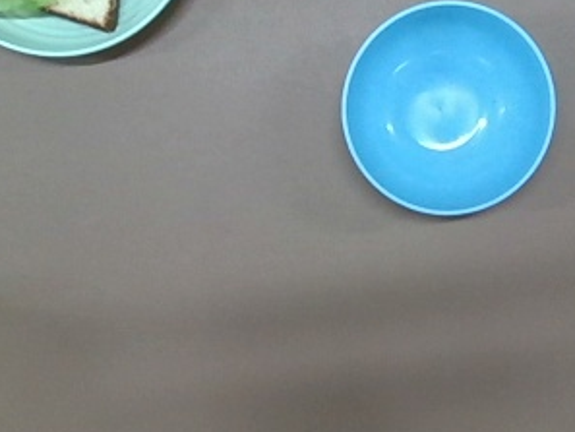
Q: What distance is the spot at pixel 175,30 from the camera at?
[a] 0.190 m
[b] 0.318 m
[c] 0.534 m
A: [c]
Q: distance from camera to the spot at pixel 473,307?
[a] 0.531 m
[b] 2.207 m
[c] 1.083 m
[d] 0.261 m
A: [a]
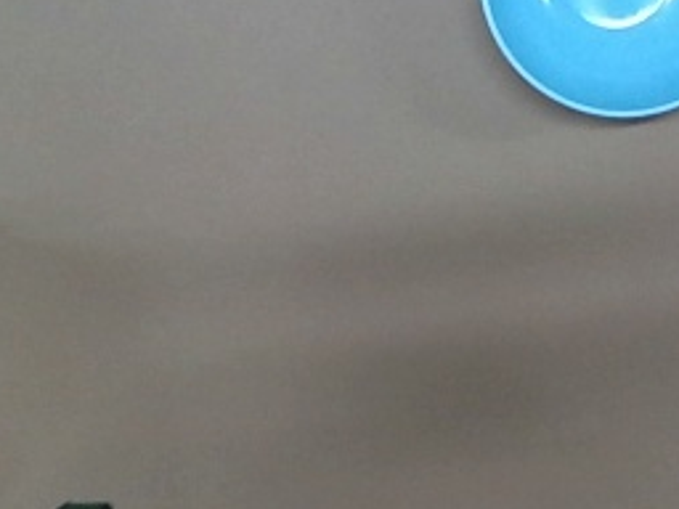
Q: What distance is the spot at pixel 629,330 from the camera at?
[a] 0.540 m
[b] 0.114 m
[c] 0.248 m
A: [a]
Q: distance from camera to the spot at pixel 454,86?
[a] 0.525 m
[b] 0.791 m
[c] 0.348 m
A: [a]
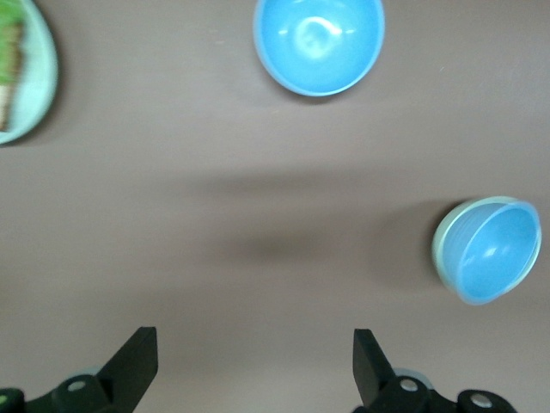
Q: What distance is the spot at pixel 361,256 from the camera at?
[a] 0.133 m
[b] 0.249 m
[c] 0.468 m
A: [c]
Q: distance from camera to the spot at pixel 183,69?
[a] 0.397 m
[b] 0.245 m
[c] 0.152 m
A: [a]
